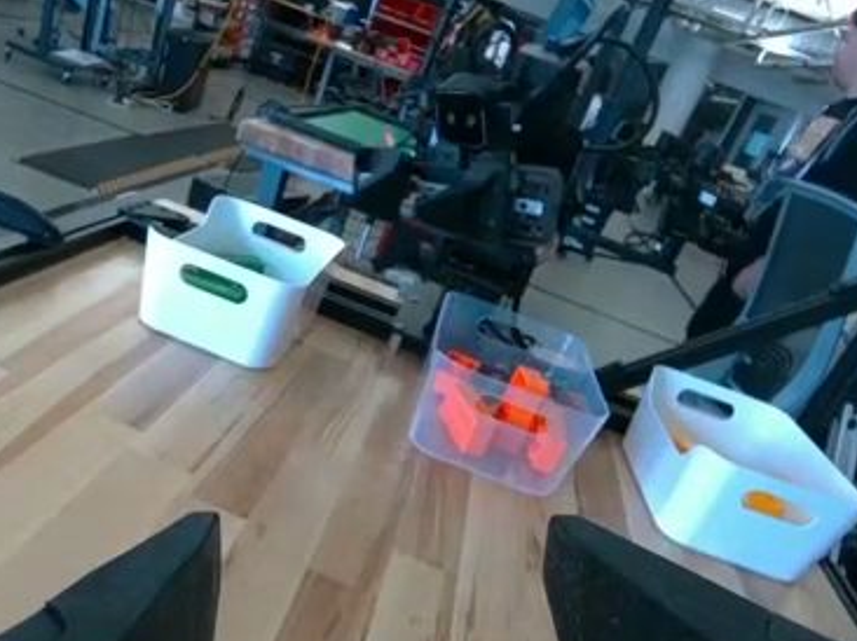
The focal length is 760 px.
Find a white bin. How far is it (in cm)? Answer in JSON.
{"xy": [752, 499], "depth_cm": 56.7}
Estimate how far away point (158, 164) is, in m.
4.143
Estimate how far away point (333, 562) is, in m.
0.444
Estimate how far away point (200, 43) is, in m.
4.491
